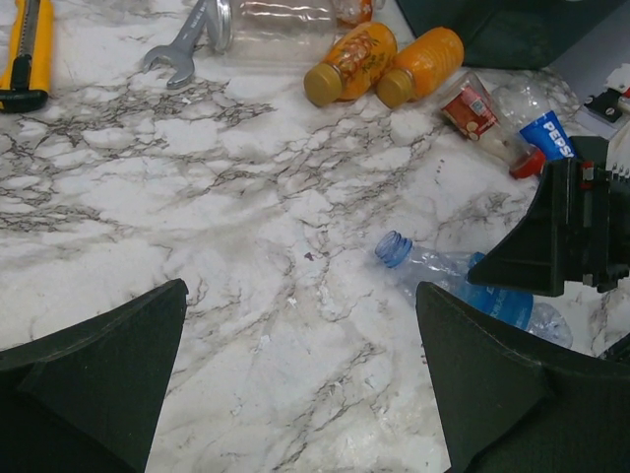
<question>If the red cap at (533, 167) were slid straight toward the yellow utility knife at (25, 83), would it move left or right across the image?</question>
<answer>Left</answer>
<question>Would shifting the wrench at (175, 53) a little to the right in the picture bring it closer to the blue-labelled bottle at (416, 265) there?</question>
<answer>Yes</answer>
<question>To bring the wrench at (175, 53) toward the red cap at (533, 167), should the gripper drag it leftward in the image?</question>
<answer>No</answer>
<question>With depth measured from the camera, does `depth(the red cap at (533, 167)) < depth(the yellow utility knife at (25, 83))` hold?</question>
<answer>No</answer>
<question>To bring the yellow utility knife at (25, 83) within the gripper's grasp, should the gripper travel toward the camera image's left side?</question>
<answer>Yes</answer>
<question>From the camera's view, which way, right or left, would the blue-labelled bottle at (416, 265) need to slide to meet the gripper?</question>
<answer>Left</answer>
